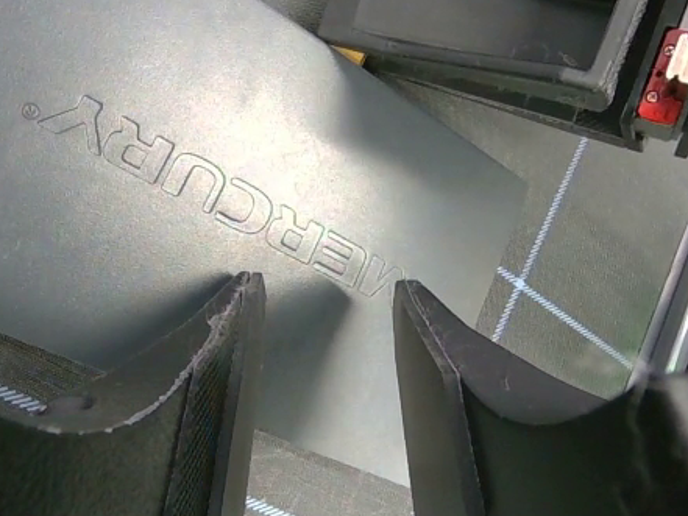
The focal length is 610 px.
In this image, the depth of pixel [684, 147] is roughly 6 inches.
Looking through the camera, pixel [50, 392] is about 6 inches away.
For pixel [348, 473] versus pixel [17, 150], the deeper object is pixel [348, 473].
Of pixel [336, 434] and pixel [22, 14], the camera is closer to pixel [22, 14].
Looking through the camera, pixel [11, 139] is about 5 inches away.
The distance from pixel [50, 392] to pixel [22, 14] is 4 inches.
